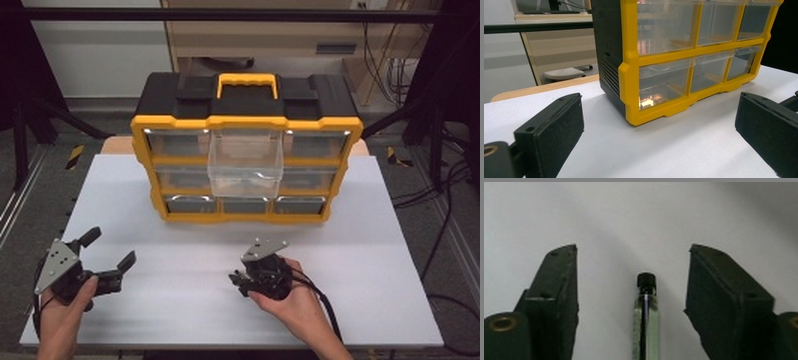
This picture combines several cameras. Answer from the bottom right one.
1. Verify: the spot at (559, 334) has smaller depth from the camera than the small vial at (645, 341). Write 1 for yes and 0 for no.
1
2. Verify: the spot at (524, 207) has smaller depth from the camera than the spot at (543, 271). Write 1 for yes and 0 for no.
0
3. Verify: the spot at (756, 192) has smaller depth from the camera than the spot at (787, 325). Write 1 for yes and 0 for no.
0
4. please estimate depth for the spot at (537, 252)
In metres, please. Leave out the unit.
0.144
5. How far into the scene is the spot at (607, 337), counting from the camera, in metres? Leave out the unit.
0.131
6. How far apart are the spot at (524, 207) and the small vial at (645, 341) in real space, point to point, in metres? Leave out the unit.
0.089
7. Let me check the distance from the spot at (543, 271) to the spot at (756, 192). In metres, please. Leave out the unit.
0.125
